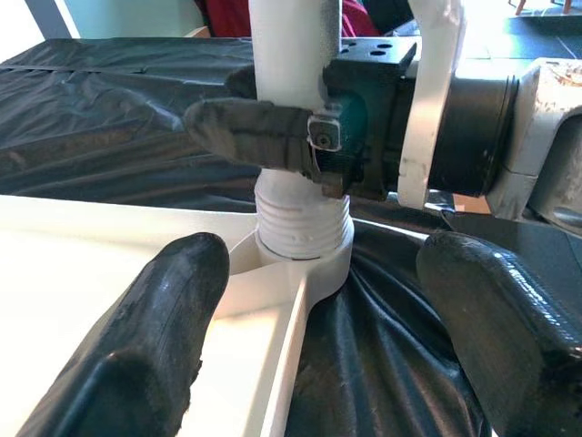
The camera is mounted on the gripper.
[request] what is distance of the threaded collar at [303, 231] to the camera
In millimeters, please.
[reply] It's about 176 millimeters away.
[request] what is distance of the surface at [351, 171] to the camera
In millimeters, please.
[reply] It's about 128 millimeters away.
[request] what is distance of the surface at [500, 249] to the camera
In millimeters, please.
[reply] It's about 77 millimeters away.
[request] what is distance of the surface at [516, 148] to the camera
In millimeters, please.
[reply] It's about 108 millimeters away.
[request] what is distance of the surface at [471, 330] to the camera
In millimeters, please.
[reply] It's about 77 millimeters away.
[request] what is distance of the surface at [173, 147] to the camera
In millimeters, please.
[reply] It's about 367 millimeters away.
